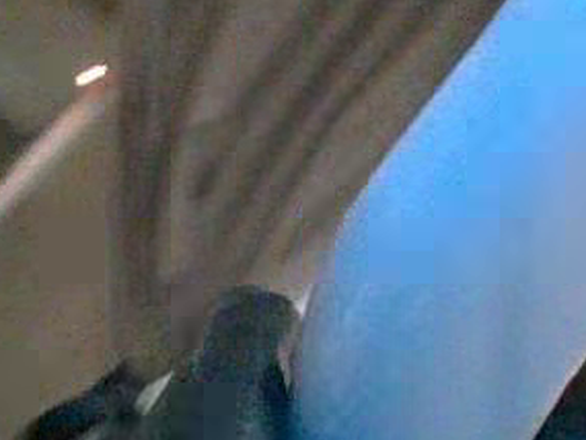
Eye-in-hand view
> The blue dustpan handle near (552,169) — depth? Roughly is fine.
0.06 m
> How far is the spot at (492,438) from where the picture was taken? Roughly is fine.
0.06 m
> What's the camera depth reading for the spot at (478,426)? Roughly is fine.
0.06 m
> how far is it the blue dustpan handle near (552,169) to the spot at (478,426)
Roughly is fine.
0.02 m
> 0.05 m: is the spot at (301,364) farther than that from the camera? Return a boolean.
True
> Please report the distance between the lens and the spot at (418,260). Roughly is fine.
0.06 m
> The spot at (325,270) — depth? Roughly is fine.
0.07 m
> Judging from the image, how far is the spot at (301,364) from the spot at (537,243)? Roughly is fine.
0.02 m
